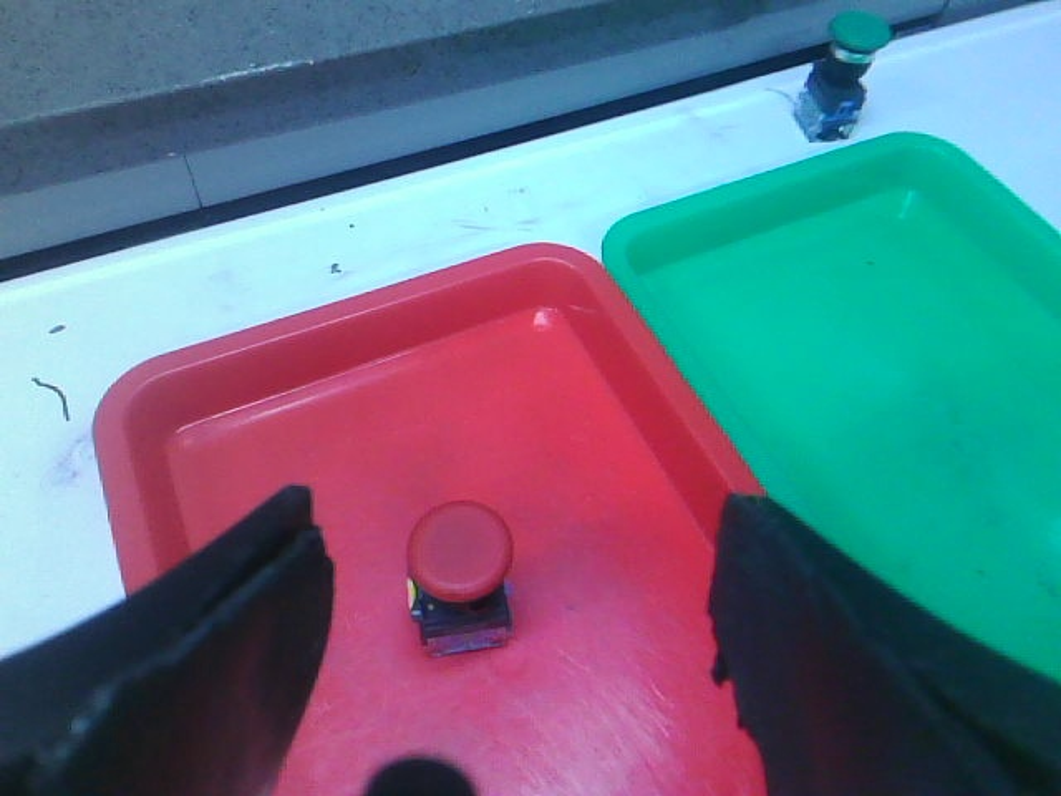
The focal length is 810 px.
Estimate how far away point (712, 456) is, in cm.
37.2
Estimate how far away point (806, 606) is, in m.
0.088
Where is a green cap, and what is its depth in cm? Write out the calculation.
Location: (859, 32)
Edge pixels: (829, 28), (891, 35)
Size in the image = √((891 − 829)² + (35 − 28)²) = 62 px
Physical size ≈ 3.9 cm
Distance from the camera = focal length × physical size / size in the image = 810 × 3.9 / 62 = 51.0 cm
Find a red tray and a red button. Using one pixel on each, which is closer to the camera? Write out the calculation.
Red tray: pixel (503, 382), depth ≈ 42.7 cm
Red button: pixel (458, 543), depth ≈ 28.9 cm
Compare the depths: 28.9 < 42.7
Closer: red button
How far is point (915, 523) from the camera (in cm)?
39.1
